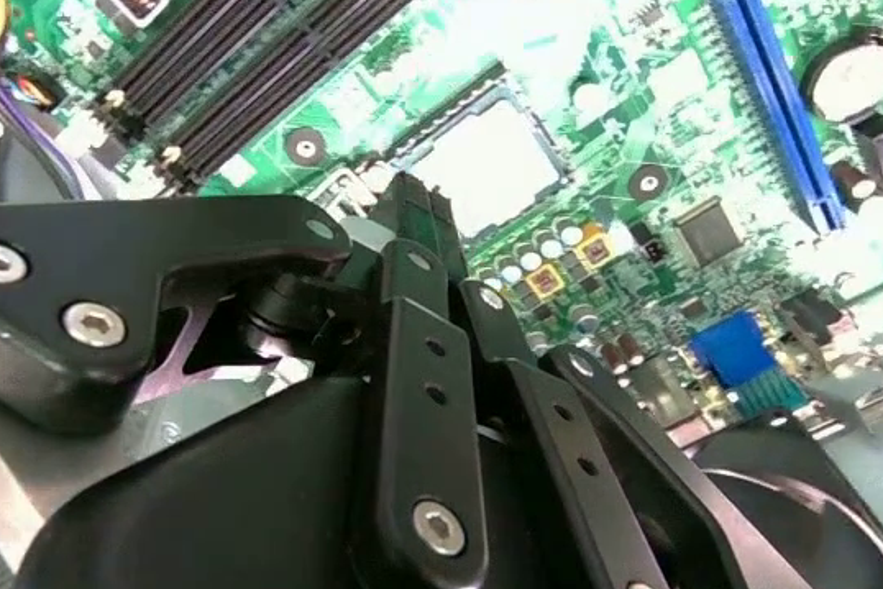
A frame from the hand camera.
what depth is the green motherboard seen at (568, 91) at
I need it in centimetres.

Close to 18.5 centimetres.

What's the actual width across the dark fixed chip seen at (706, 230)? I need it in centimetres.

It's about 1.4 centimetres across.

Give an estimate of the distance between the green motherboard seen at (568, 91) and the dark fixed chip seen at (706, 230). I need it in centimetres.

About 6.9 centimetres apart.

